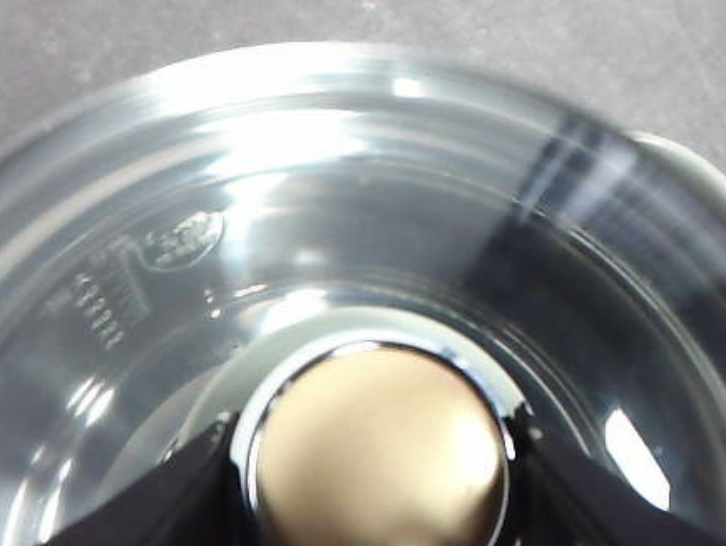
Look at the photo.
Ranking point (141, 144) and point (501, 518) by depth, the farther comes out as point (141, 144).
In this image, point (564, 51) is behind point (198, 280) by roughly 20cm.
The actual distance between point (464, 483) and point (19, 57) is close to 36cm.
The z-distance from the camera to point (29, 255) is 20cm.
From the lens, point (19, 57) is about 38cm away.
